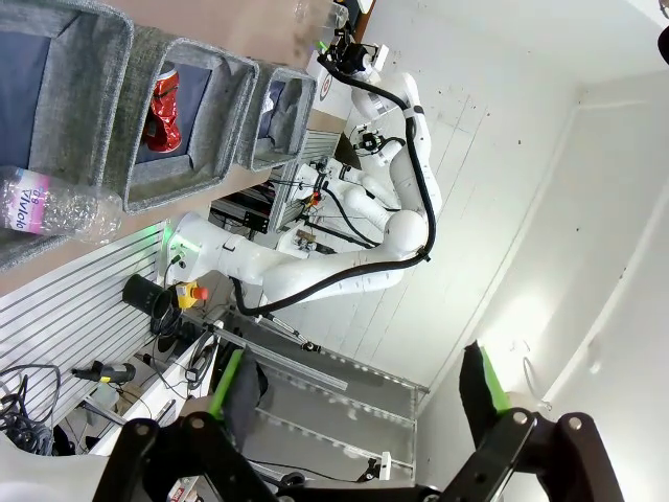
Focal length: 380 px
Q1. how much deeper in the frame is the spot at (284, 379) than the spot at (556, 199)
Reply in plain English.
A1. The depth gap between the spot at (556, 199) and the farther spot at (284, 379) is 0.89 m.

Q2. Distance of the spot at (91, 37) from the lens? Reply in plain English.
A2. The range from the camera to the spot at (91, 37) is 0.27 m.

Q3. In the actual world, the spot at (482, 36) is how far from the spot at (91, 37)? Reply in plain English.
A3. The distance from the spot at (482, 36) to the spot at (91, 37) is 3.68 m.

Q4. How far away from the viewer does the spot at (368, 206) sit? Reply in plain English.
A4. The estimated depth of the spot at (368, 206) from the camera is 2.07 m.

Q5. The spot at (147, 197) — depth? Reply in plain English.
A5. The depth at the spot at (147, 197) is 0.48 m.

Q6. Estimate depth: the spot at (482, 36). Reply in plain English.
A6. The distance from the camera to the spot at (482, 36) is 2.99 m.

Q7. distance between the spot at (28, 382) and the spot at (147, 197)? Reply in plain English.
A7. From the spot at (28, 382) to the spot at (147, 197) it is 0.47 m.

